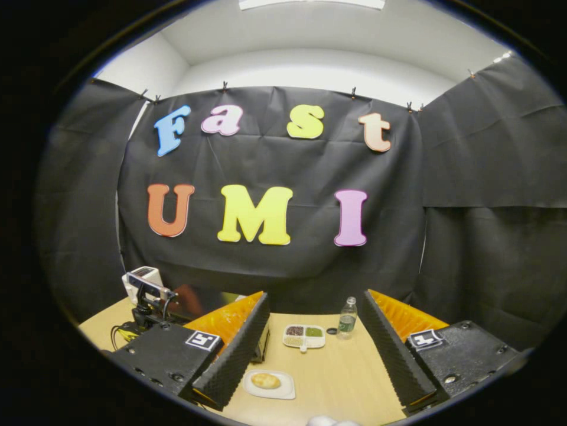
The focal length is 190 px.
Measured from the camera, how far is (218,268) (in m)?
0.848

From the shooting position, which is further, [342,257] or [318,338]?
[342,257]

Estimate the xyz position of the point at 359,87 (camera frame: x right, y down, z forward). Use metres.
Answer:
(0.427, -0.906, 0.857)

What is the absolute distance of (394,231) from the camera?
0.846 meters

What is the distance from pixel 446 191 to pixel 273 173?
33.91 inches

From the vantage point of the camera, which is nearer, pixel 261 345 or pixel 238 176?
pixel 261 345

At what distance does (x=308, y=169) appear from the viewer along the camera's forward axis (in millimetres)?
871

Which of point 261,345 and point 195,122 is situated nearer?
point 261,345

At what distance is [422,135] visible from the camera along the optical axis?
2.626ft

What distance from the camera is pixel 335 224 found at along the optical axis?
85.3cm

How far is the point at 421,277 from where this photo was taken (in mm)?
789

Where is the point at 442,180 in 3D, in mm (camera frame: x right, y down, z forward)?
(778, -195, 676)

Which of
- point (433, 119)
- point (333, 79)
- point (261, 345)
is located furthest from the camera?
point (333, 79)

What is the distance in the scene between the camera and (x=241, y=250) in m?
0.859

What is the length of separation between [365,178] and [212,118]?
2.955 feet

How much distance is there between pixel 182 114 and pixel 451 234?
1604 millimetres

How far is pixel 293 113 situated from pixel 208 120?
46.7cm

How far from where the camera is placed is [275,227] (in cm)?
86.7

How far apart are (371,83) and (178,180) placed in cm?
133.8

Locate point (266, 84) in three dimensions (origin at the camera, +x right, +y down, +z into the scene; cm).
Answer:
(-14.9, -86.5, 86.7)

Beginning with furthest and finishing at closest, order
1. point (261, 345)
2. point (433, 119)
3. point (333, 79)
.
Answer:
point (333, 79), point (433, 119), point (261, 345)

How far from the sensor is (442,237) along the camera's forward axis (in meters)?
0.682

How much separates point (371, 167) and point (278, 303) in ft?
3.023
